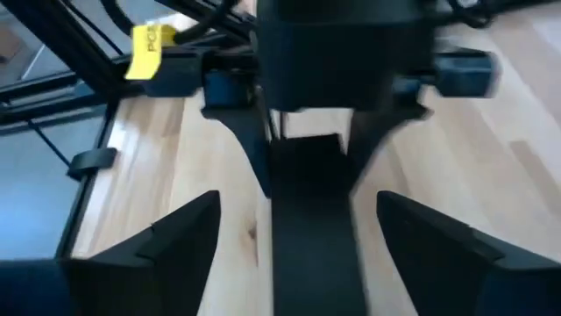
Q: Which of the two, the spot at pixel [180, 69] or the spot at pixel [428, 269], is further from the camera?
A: spot at pixel [180, 69]
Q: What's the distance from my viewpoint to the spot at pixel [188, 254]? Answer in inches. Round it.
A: 3
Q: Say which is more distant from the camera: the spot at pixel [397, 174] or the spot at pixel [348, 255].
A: spot at pixel [397, 174]
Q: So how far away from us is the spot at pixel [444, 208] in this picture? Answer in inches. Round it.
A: 9
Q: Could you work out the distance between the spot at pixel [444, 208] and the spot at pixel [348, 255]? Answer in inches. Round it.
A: 4
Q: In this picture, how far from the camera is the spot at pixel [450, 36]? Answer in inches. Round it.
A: 12
